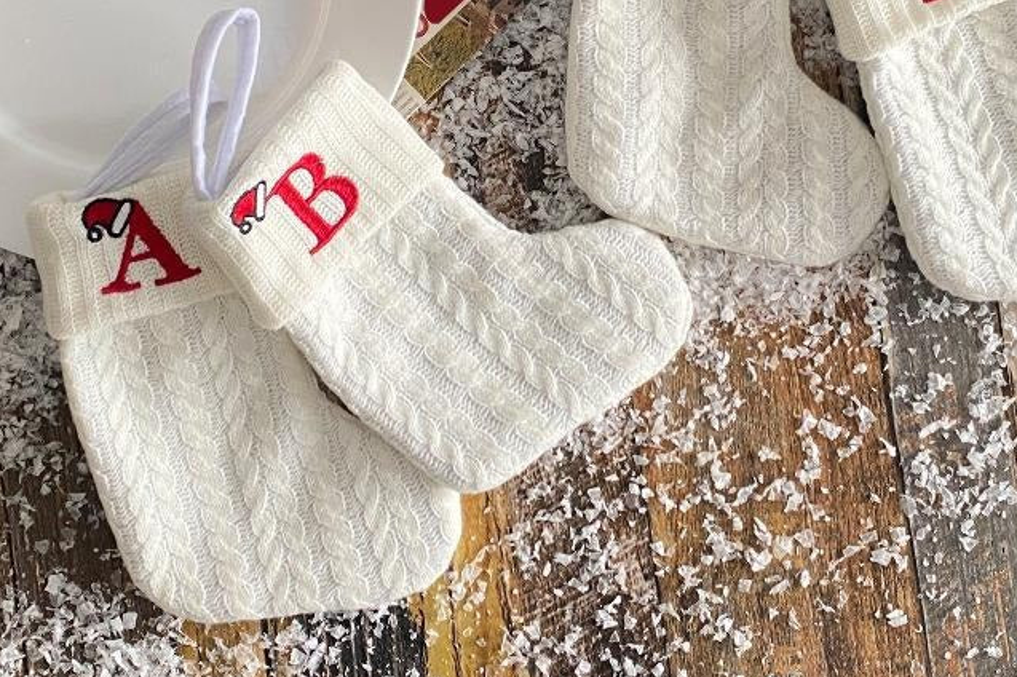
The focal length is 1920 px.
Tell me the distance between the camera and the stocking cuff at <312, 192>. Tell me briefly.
74.8 cm, roughly.
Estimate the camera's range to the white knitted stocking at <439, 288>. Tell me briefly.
The depth is 78.4 cm.
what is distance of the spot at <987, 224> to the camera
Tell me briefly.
Depth: 80.0 cm.
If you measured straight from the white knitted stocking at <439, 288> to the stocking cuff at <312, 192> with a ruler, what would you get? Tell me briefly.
7.1 cm or so.
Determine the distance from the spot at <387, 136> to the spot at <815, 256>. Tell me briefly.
~18.6 cm
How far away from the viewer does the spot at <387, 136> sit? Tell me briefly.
Around 75.3 cm.
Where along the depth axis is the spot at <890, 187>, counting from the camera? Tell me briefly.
Around 80.6 cm.
